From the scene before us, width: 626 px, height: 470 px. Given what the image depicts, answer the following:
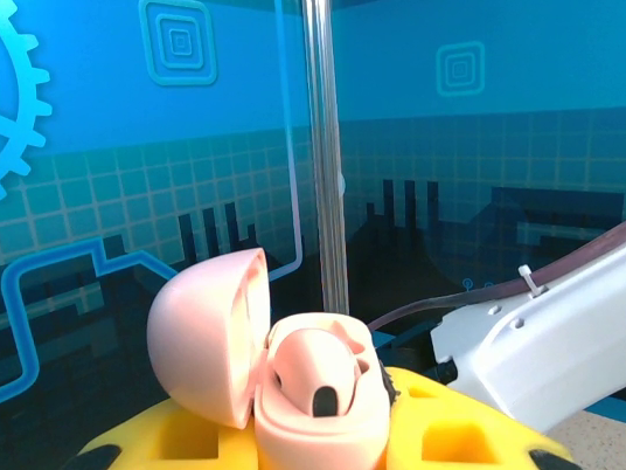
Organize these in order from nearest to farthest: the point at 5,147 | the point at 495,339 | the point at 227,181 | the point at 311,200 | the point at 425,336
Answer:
the point at 495,339, the point at 425,336, the point at 5,147, the point at 227,181, the point at 311,200

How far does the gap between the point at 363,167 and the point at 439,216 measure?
16.9cm

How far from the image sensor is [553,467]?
0.063 metres

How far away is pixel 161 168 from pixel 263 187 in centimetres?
19.4

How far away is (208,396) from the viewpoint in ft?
0.227

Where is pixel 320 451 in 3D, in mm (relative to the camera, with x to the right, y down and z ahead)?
(1, 30, 64)

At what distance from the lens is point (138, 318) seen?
2.052ft

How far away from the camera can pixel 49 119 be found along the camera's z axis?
0.516m

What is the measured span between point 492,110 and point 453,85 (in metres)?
0.072

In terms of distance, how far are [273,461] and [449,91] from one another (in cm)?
71.9

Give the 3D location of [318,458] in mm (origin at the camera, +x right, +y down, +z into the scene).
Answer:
(1, 32, 64)

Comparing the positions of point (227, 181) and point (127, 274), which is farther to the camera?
point (227, 181)

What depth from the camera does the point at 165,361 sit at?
0.071 m

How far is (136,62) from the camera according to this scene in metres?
0.586

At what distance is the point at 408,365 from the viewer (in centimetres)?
23.9

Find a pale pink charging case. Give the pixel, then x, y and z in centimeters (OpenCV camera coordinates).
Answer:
(319,442), at (0.1, 2.9, 6.4)

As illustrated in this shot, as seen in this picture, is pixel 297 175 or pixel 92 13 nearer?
pixel 92 13

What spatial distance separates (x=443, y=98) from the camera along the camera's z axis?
2.332ft
